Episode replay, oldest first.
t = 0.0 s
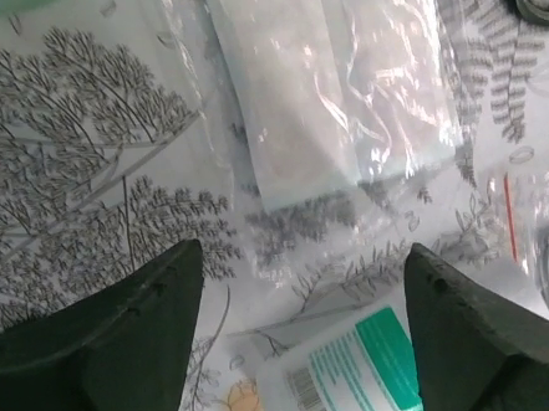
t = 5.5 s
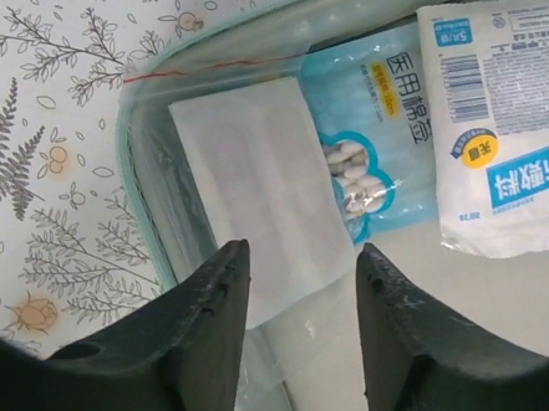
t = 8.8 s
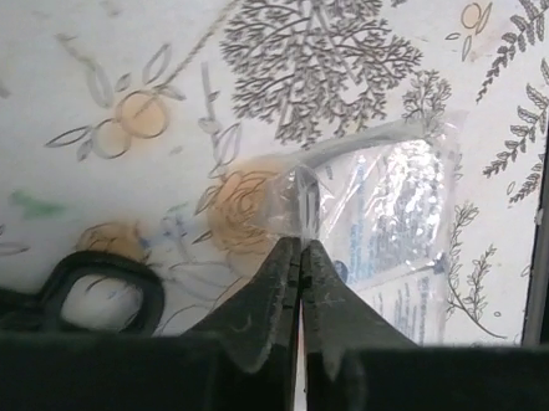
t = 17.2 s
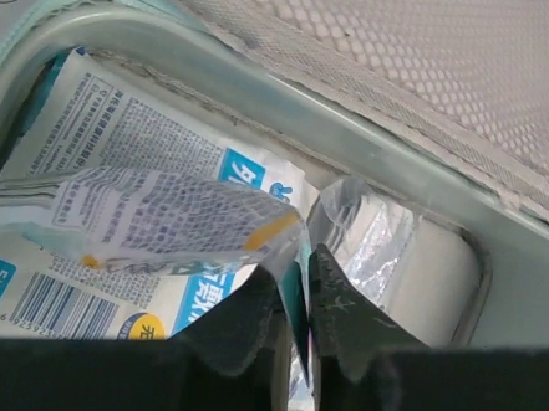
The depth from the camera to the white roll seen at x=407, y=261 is 26.0 cm.
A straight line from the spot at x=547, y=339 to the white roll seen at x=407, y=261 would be 7.3 cm long.
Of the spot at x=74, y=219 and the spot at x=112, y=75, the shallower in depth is the spot at x=74, y=219.
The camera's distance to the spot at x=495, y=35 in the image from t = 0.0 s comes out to 16.8 cm.
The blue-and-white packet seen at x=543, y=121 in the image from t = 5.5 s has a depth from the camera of 21.4 cm.
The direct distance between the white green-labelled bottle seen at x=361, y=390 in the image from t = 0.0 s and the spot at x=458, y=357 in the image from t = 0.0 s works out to 8.6 cm.
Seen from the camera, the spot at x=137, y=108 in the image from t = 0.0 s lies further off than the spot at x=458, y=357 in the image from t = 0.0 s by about 7.1 cm.
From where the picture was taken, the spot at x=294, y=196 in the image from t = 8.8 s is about 16.0 cm away.
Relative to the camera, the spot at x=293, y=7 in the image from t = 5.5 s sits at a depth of 17.5 cm.
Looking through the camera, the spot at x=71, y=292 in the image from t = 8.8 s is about 14.8 cm away.
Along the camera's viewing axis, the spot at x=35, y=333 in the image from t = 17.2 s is 16.9 cm out.
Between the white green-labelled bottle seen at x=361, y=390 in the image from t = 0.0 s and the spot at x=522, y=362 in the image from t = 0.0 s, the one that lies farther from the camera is the white green-labelled bottle seen at x=361, y=390 in the image from t = 0.0 s.
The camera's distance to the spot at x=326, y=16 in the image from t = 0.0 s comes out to 15.8 cm.
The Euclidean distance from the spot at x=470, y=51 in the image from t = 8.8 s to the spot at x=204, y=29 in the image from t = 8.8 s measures 8.5 cm.
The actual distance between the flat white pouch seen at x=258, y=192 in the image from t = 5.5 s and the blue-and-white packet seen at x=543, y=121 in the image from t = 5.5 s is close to 12.2 cm.
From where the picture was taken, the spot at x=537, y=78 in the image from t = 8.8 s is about 17.8 cm away.
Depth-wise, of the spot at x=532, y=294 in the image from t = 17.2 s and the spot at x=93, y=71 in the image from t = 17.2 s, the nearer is the spot at x=93, y=71 in the image from t = 17.2 s.
